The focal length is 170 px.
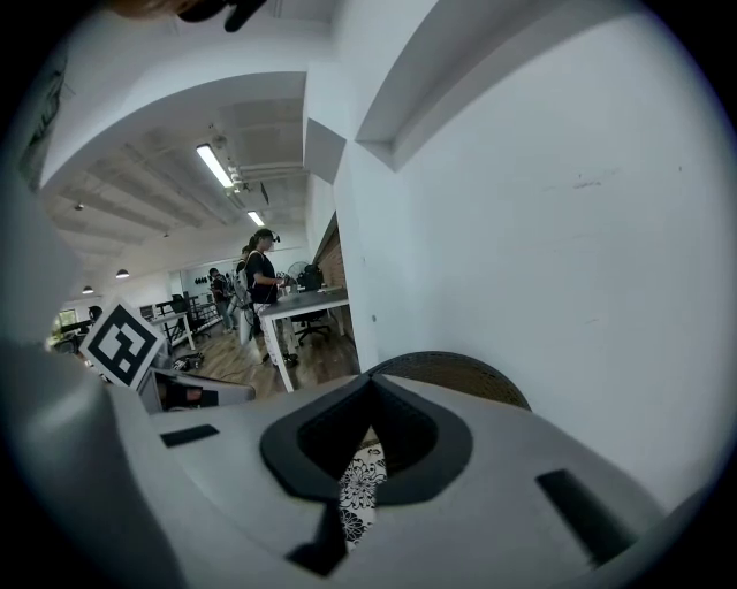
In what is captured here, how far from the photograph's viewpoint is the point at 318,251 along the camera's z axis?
318.6 centimetres

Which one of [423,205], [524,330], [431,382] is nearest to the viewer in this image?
[524,330]

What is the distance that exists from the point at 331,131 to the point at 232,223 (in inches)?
236.39

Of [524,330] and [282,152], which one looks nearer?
[524,330]

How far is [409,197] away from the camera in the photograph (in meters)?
0.600

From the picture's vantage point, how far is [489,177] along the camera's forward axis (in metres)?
0.308

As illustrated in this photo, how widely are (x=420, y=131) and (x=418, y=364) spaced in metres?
0.764

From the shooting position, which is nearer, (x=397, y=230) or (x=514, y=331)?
(x=514, y=331)

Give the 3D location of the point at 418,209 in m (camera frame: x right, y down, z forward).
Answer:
(0.170, -0.282, 0.569)

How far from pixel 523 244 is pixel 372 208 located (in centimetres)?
50.9

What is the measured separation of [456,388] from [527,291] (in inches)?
12.18

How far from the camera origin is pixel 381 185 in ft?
2.074

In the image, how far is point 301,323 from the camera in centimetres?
280.3

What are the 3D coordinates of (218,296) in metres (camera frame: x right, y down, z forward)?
(-3.490, 0.146, 3.242)

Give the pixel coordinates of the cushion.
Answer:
(358, 484)

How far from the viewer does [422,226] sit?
0.570m

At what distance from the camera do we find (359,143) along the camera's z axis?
0.590m

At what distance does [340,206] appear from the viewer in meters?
0.854
